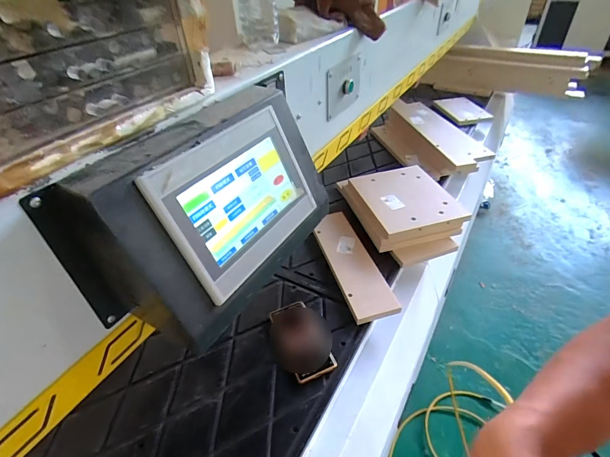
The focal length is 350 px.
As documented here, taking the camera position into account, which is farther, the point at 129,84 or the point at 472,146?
the point at 472,146

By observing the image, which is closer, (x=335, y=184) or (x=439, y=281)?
(x=439, y=281)

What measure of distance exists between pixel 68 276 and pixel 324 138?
61.7cm

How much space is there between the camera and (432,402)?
139.8 centimetres

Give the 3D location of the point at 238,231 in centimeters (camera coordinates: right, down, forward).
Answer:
(-7.4, 0.3, 38.9)

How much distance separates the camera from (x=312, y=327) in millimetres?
705

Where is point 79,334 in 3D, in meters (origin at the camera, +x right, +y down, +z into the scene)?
(-0.237, 0.112, 0.369)

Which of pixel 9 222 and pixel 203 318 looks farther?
pixel 203 318

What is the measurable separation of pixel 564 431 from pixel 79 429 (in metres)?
0.670

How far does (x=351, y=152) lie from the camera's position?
1.219 m

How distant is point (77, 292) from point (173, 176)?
0.157 metres

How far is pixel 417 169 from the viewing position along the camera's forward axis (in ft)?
3.308

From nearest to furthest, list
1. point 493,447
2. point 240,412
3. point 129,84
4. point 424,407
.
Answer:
point 493,447, point 129,84, point 240,412, point 424,407

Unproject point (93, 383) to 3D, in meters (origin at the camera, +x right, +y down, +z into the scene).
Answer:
(-0.237, 0.174, 0.394)

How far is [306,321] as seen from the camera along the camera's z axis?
714mm

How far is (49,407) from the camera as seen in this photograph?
36.1 cm

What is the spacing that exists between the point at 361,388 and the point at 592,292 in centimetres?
175.7

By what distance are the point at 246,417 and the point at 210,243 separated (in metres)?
0.370

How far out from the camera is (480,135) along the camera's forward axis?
1.395m

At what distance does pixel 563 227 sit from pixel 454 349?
119.7 cm

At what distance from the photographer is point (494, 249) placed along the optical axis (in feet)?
6.654

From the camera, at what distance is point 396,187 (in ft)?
3.216

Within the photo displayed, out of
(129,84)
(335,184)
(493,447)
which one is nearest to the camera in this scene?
(493,447)
